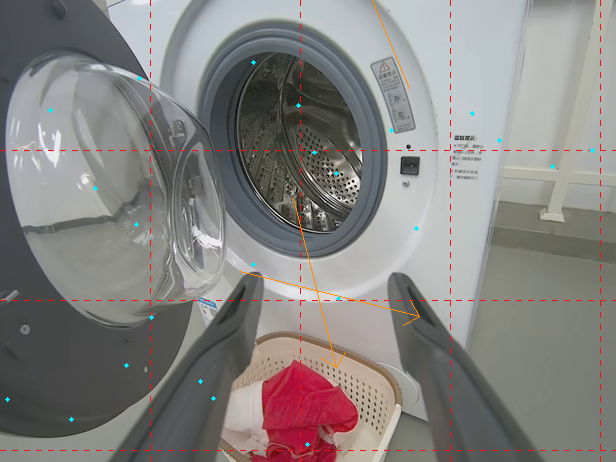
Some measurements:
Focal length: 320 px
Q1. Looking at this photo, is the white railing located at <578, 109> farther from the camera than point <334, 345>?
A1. Yes

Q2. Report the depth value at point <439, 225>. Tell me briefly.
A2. Roughly 14 in.

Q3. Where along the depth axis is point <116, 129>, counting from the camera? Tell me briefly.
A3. Around 12 in.

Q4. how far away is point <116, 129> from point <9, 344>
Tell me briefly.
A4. It comes to 8 in.

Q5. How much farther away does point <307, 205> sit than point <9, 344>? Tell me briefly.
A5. 21 in, approximately.

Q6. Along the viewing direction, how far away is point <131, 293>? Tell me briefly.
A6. It's 12 in away.

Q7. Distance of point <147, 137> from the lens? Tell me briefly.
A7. Estimated at 13 in.

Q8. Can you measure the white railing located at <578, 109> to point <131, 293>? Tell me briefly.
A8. Straight line: 42 in.

